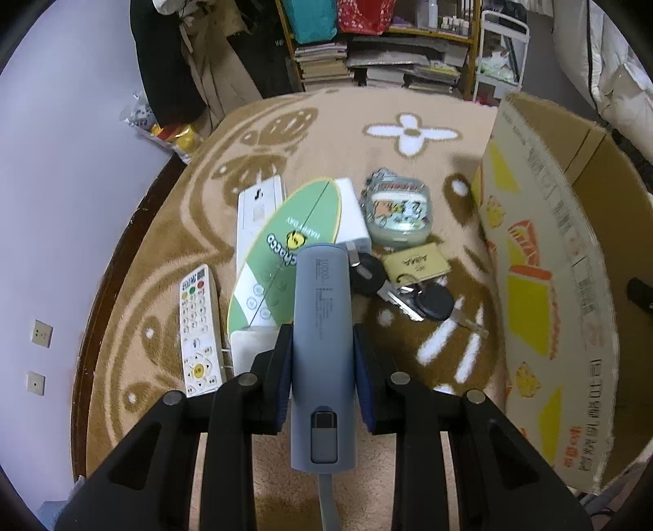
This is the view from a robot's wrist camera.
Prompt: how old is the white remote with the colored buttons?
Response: Can't tell the remote's age from a photo.

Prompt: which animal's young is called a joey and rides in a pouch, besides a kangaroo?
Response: A wallaby, for example

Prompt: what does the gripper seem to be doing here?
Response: It looks like it's gripping or reaching for the long grey-blue device among the clutter.

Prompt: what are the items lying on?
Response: They're on a round table covered with a tan and brown patterned fuzzy cloth.

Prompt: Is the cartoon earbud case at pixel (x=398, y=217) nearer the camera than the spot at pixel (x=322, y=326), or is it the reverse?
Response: spot at pixel (x=322, y=326)

